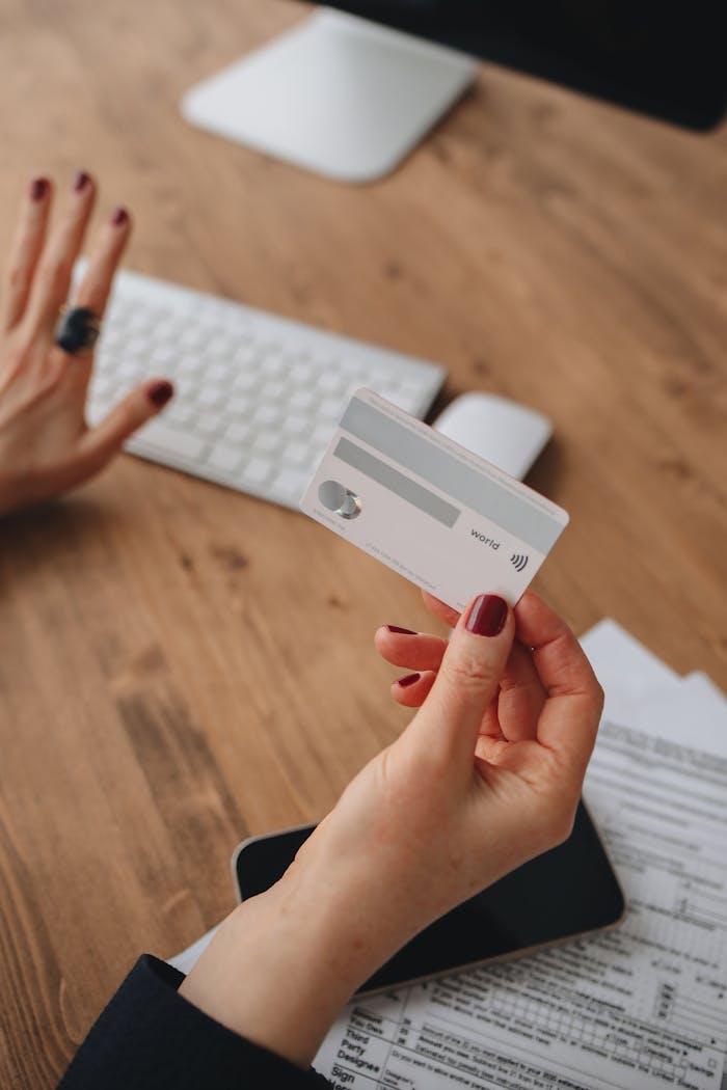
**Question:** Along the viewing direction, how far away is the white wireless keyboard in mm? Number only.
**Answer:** 737

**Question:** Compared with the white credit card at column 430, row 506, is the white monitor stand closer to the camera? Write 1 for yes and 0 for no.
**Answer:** 0

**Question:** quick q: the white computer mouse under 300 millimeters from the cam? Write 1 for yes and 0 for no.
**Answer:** 0

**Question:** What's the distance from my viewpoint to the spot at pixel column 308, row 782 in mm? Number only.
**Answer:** 613

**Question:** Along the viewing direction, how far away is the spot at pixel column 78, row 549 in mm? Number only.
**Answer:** 685

